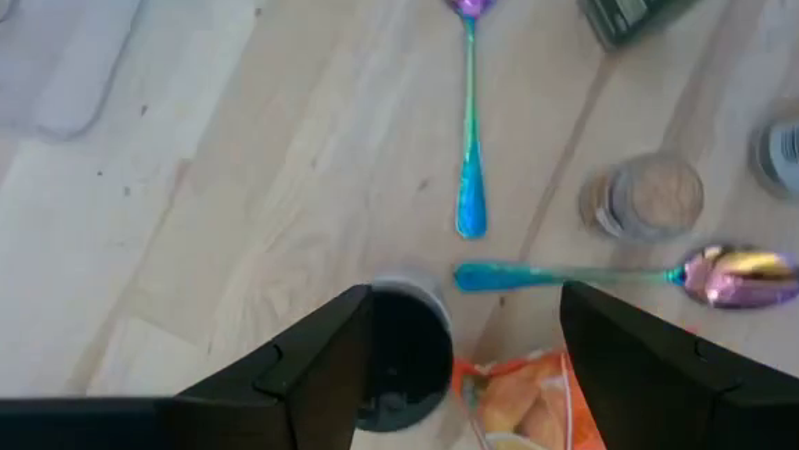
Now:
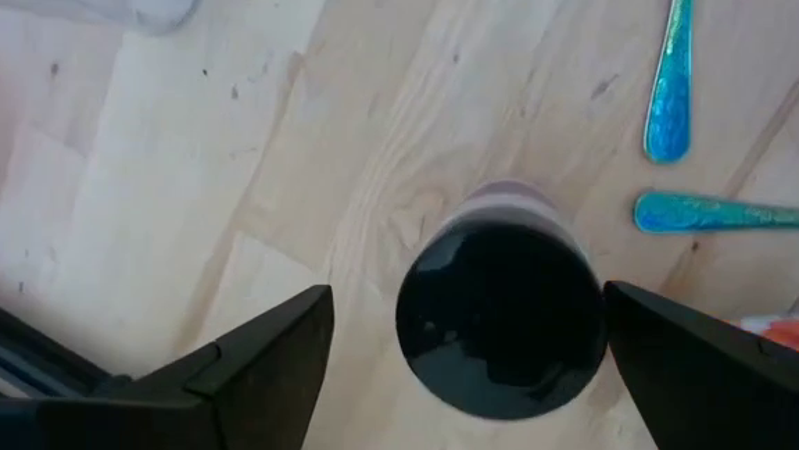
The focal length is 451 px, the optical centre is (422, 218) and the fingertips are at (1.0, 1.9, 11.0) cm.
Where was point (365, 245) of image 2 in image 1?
[242, 317]
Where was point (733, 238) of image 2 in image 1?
[527, 292]
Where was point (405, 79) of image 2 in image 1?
[275, 180]
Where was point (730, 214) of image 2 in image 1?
[522, 274]
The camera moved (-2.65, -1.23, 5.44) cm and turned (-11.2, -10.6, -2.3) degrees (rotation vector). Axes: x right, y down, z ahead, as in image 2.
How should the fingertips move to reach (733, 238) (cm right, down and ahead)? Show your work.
In image 1: (527, 292)
Lens distortion: small
Without the rotation = (527, 292) rotated by (11.2, 10.6, 2.3) degrees = (617, 211)
Disparity in x = 617 − 733 = -116 px
Pixels from centre = 617 − 422 = 195 px
Depth = (focal length × move right − pixels from centre × move ahead) / disparity = (451 × (-2.65) − 195 × 5.44) / (-116) = (-1195.15 − 1060.8) / (-116) = -2255.95 / (-116) = 19.4 cm
Right of the camera ≈ 13.5 cm
Down from the camera ≈ 0.9 cm
Offset = (right, down, depth) − fingertips = (13.5, 0.9, 19.4) − (1.0, 1.9, 11.0) = (12.5, -1.0, 8.4) cm
Between the fingers? no
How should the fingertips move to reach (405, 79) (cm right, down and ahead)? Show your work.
In image 1: (275, 180)
Lens distortion: small
Without the rotation = (275, 180) rotated by (11.2, 10.6, 2.3) degrees = (363, 88)
Disparity in x = 363 − 405 = -42 px
Pixels from centre = 363 − 422 = -59 px
Depth = (focal length × move right − pixels from centre × move ahead) / disparity = (451 × (-2.65) − (-59) × 5.44) / (-42) = (-1195.15 − (-320.96)) / (-42) = -874.19 / (-42) = 20.8 cm
Right of the camera = (x − centre x) × depth / focal length = (405 − 422) × 20.8 / 451 = -0.8 cm
Down from the camera = (y − centre y) × depth / focal length = (79 − 218) × 20.8 / 451 = -6.4 cm
Offset = (right, down, depth) − fingertips = (-0.8, -6.4, 20.8) − (1.0, 1.9, 11.0) = (-1.8, -8.3, 9.8) cm
Between the fingers? no
